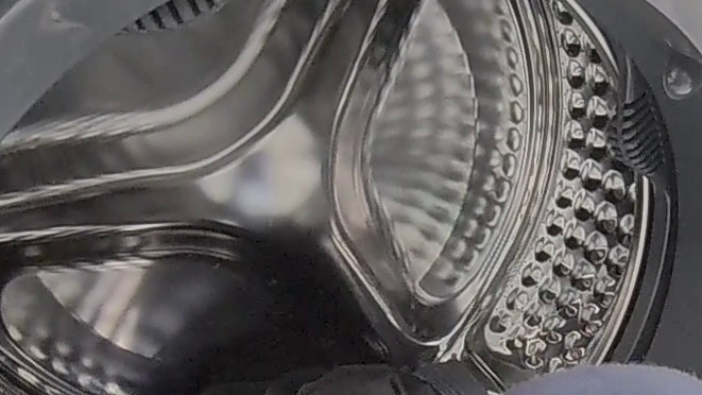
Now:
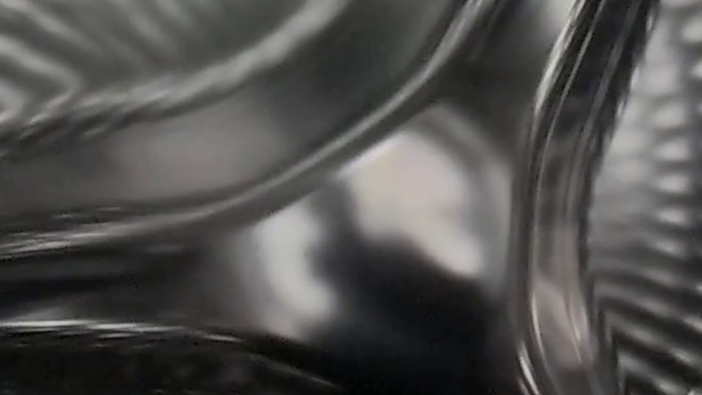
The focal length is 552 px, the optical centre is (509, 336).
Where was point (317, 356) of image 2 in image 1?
[240, 218]
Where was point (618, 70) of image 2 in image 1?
[384, 73]
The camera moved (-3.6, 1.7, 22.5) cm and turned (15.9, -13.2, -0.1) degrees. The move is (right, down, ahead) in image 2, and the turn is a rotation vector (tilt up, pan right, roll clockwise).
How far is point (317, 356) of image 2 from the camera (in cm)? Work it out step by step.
Same point in image 1: (240, 218)
Lens distortion: too large to triangulate
Depth ≈ 17.1 cm
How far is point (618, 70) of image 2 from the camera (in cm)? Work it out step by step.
Same point in image 1: (384, 73)
Lens distortion: too large to triangulate
Depth ≈ 18.2 cm
